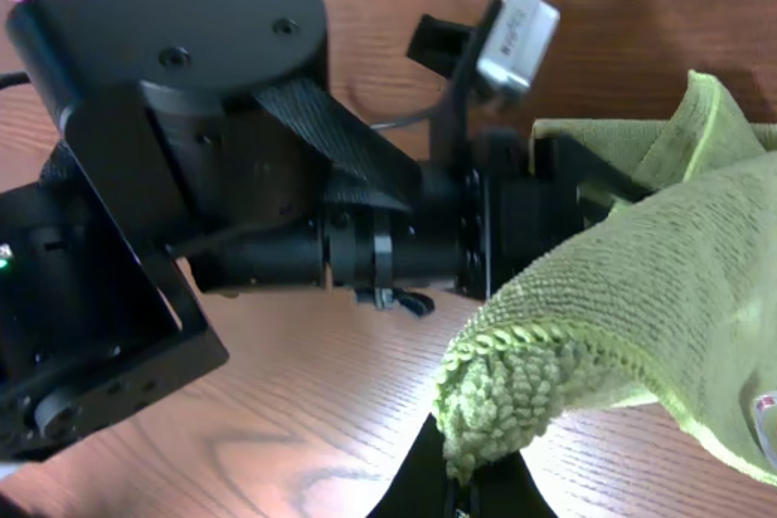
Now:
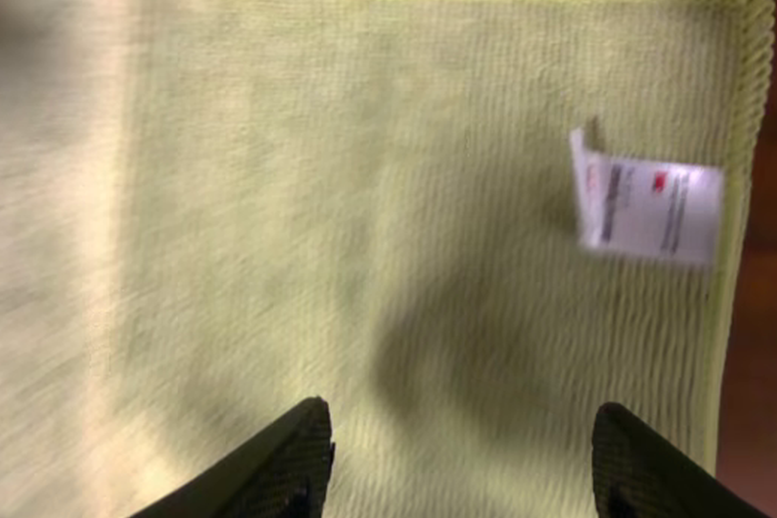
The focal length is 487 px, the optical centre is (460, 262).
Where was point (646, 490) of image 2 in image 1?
on the gripper
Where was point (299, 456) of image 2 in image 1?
on the gripper
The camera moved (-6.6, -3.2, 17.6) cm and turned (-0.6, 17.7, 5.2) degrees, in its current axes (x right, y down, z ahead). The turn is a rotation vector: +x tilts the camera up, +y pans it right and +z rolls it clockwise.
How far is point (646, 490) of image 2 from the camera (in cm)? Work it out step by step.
Same point in image 1: it moves with the camera, so can't triangulate
Depth by eye ≈ 7.3 cm
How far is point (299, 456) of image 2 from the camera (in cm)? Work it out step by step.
Same point in image 1: it moves with the camera, so can't triangulate
Depth by eye ≈ 8.4 cm
